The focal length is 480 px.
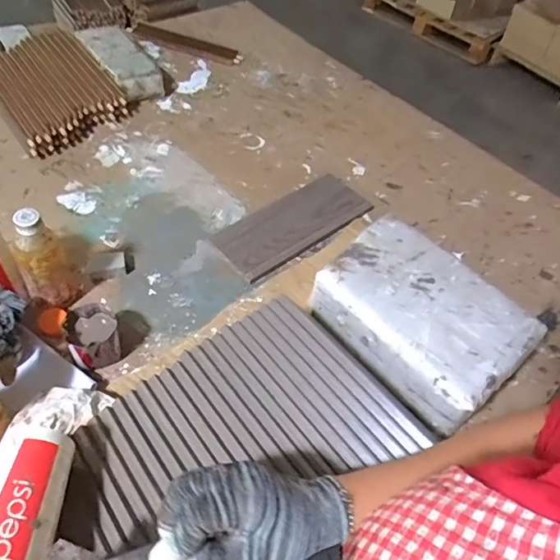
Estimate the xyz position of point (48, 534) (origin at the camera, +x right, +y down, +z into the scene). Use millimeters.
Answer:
(-181, 199, 376)

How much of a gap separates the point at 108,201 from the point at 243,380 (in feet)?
1.592

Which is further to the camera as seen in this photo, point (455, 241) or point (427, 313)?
point (455, 241)

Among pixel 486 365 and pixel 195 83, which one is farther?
pixel 195 83

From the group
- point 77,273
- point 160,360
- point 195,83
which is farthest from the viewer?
point 195,83

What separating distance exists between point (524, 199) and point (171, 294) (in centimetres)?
73.3

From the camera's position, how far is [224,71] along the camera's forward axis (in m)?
1.195

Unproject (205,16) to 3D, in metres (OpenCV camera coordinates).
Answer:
(-0.192, -0.680, 1.241)

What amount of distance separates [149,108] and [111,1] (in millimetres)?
1413

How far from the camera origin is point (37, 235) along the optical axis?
59.8 cm

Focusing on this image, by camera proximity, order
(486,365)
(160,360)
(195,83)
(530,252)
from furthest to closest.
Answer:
(195,83), (530,252), (160,360), (486,365)

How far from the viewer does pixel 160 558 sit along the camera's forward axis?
0.324 meters

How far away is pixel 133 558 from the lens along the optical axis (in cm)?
33.4

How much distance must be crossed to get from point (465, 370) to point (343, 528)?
0.969 feet

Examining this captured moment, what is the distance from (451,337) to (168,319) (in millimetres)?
399

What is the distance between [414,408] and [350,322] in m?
0.139

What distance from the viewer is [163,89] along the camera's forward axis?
1068 mm

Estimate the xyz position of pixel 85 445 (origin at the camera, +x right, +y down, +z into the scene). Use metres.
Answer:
(-0.193, 0.165, 0.478)

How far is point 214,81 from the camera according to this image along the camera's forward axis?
1.165m

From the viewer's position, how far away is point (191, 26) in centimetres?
123.8

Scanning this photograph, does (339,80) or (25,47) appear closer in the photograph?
(25,47)

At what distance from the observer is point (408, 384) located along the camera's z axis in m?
0.614

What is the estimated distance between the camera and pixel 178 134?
1012mm
